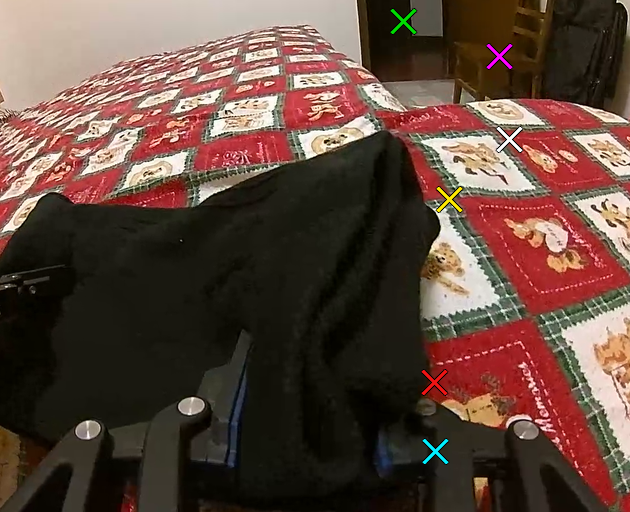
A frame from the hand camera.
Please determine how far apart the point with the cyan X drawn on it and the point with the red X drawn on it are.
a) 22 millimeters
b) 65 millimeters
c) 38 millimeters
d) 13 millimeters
b
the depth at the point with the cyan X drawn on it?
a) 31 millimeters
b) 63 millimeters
b
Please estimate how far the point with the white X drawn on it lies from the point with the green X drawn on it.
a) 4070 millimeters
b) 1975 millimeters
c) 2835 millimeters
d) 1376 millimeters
a
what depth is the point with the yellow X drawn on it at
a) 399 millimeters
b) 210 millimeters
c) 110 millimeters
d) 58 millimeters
b
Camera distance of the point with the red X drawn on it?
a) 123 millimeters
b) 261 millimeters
a
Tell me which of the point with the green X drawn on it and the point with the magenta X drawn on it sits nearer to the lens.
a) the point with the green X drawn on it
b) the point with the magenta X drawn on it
b
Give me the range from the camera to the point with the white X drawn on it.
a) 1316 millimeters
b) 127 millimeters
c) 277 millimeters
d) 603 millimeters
c
